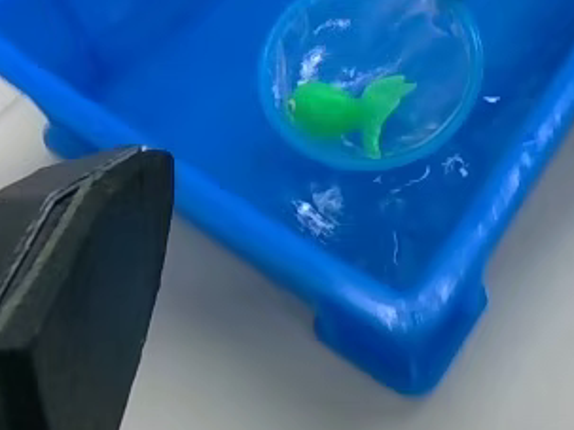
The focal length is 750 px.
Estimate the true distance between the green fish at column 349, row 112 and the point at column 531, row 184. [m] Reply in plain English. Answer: Straight-line distance, the green fish at column 349, row 112 to the point at column 531, row 184: 0.070 m.
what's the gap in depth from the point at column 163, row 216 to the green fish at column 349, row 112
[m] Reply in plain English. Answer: Relative to the point at column 163, row 216, the green fish at column 349, row 112 is further back by 0.142 m.
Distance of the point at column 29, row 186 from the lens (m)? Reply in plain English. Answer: The camera depth at the point at column 29, row 186 is 0.080 m.
